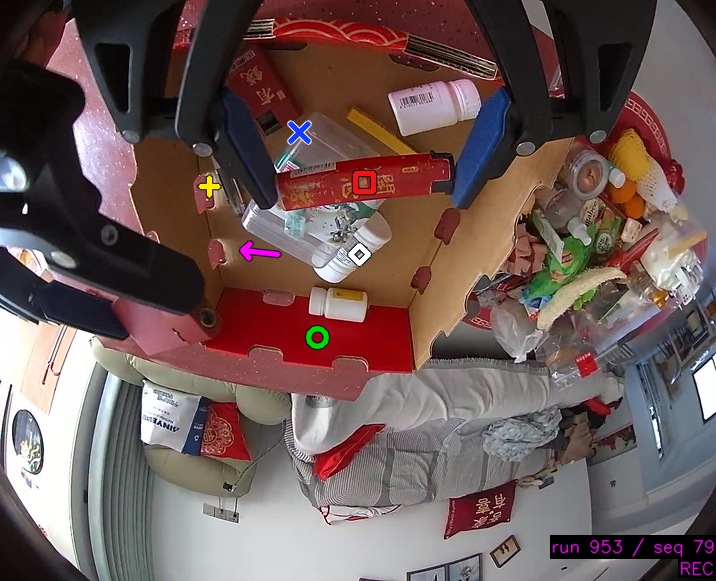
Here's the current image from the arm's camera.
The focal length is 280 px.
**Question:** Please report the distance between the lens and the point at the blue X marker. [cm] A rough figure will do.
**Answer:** 13 cm

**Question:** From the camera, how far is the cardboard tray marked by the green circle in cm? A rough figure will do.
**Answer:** 30 cm

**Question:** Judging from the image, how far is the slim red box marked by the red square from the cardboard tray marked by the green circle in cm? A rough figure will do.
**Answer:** 22 cm

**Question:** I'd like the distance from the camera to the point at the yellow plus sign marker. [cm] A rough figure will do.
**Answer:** 22 cm

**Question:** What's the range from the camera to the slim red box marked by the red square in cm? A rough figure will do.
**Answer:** 11 cm

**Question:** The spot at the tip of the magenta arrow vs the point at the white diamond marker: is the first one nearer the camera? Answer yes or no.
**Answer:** No

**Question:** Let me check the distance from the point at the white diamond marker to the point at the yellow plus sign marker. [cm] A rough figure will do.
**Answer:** 15 cm

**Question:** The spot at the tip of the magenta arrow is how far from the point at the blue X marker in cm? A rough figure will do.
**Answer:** 18 cm

